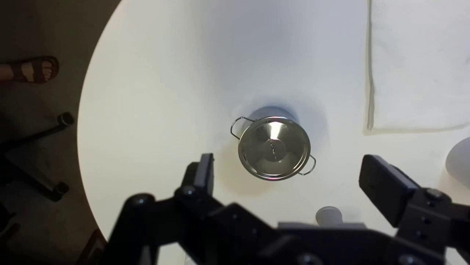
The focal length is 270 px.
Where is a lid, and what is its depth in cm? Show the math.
Position in the image: (274, 142)
Edges: (238, 148), (310, 148)
Span in the image = 310 - 238 = 72 px
Real span: about 9.6 cm
Distance = focal length * real span / span in the image = 270 * 9.6 / 72 = 36.0 cm
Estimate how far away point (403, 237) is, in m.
0.08
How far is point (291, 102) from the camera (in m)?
0.41
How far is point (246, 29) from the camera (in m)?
0.38
